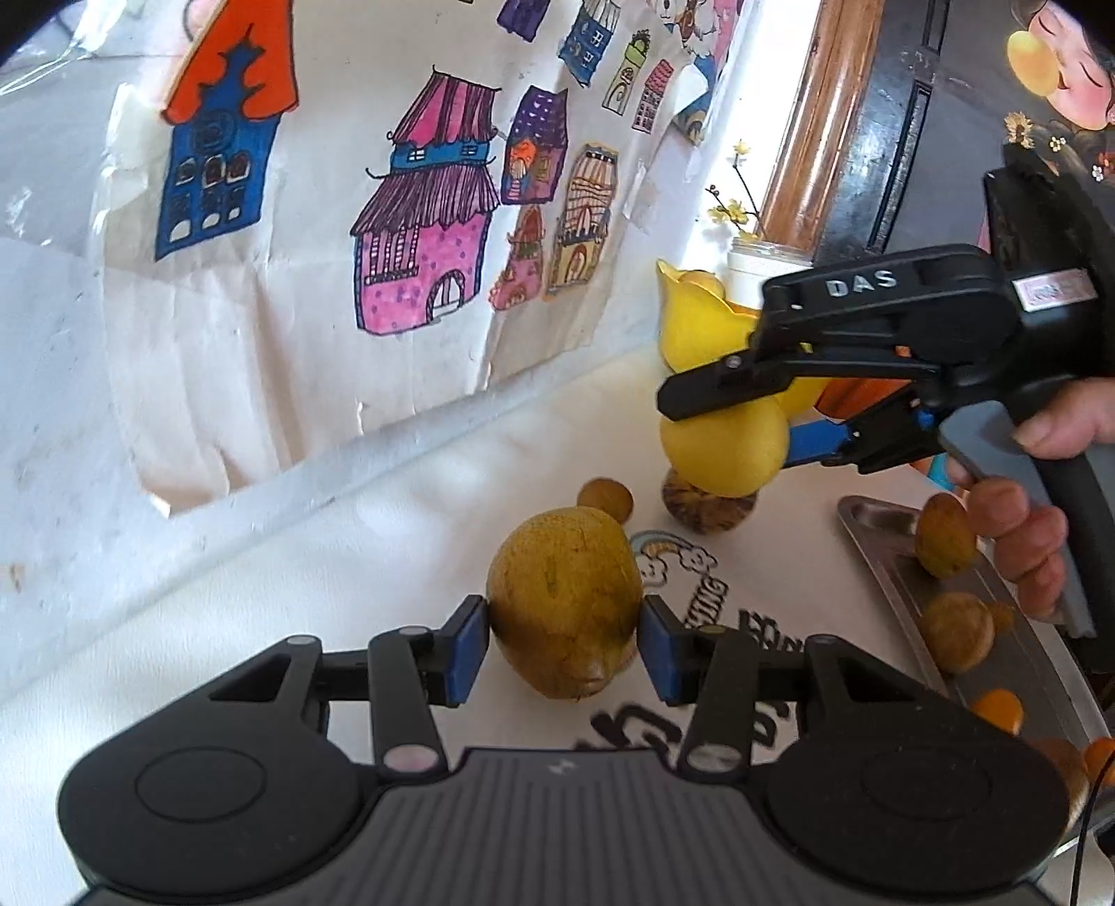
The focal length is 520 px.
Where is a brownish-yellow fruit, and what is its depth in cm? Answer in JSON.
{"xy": [564, 599], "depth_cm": 12.7}
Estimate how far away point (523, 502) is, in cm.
25.6
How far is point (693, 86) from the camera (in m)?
0.29
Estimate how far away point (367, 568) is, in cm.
19.0
